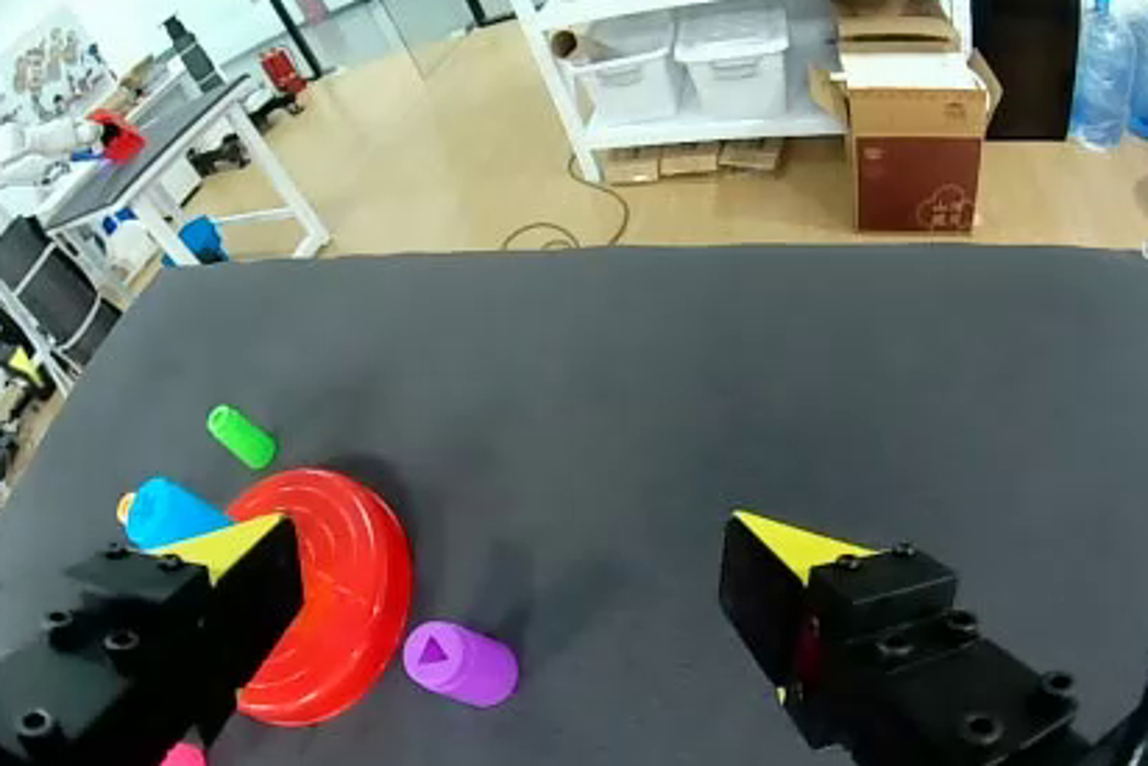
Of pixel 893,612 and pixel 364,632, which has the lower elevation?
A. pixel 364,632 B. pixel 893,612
A. pixel 364,632
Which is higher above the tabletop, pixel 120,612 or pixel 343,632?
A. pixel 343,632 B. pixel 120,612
B. pixel 120,612
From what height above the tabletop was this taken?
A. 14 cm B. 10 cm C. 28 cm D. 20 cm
C. 28 cm
